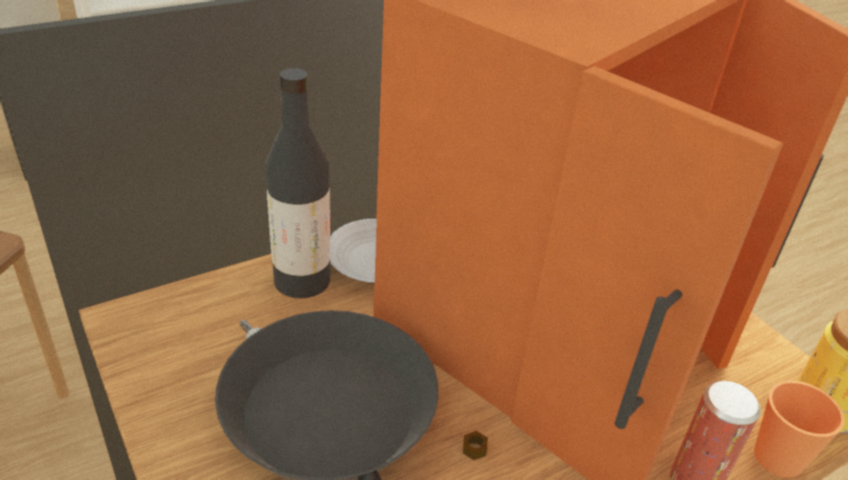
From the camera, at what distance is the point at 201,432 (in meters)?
0.820

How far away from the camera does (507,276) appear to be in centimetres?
76.8

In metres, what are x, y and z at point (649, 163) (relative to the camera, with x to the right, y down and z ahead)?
(0.175, -0.059, 0.590)

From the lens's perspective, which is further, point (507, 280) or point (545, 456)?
point (545, 456)

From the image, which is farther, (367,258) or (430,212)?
(367,258)

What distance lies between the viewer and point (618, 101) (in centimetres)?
58.7

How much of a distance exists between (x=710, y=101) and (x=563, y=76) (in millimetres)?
341

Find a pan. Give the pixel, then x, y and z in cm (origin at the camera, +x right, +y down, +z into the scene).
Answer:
(327,396), at (-11.0, 17.8, 86.6)

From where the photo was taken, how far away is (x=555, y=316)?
28.92 inches

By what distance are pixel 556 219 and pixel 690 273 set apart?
12.9cm

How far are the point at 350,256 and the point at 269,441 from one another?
1.074 feet

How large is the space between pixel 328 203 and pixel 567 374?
36.9 centimetres

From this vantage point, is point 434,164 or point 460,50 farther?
point 434,164

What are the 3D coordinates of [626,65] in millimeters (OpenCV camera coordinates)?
(249, -215, 935)

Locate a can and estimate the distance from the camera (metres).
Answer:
(716,433), 0.726 metres

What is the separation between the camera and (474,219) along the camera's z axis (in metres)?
0.765

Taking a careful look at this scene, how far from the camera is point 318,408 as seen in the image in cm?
85.1

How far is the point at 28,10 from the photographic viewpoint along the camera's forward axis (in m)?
2.815

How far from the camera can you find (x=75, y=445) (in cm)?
171.1
